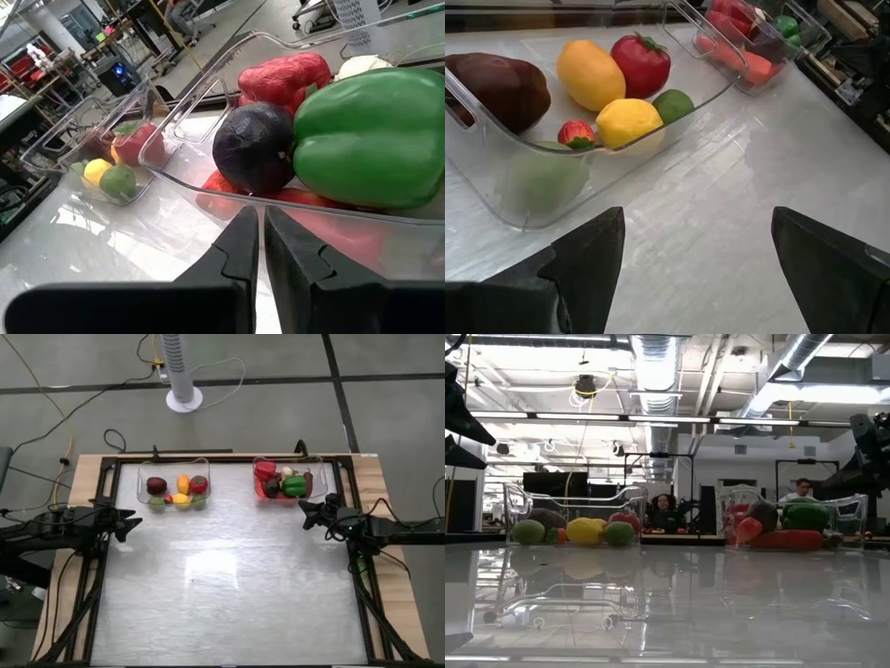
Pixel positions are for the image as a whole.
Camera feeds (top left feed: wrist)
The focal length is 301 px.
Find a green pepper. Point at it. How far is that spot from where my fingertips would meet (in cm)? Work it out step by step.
Where the fingertips would meet: at (259, 219), depth ≈ 10.9 cm
Green pepper: at (376, 139), depth ≈ 14.7 cm
Ahead = object depth - fingertip depth = 14.7 - 10.9 = 3.8 cm
Right of the fingertips ≈ 6.1 cm
Down from the fingertips ≈ -3.3 cm
Total distance = √(ahead² + right² + down²) = √(3.8² + 6.1² + (-3.3)²) = 7.9 cm
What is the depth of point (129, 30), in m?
3.733
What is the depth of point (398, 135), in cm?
14.4
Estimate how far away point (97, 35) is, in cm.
370.0
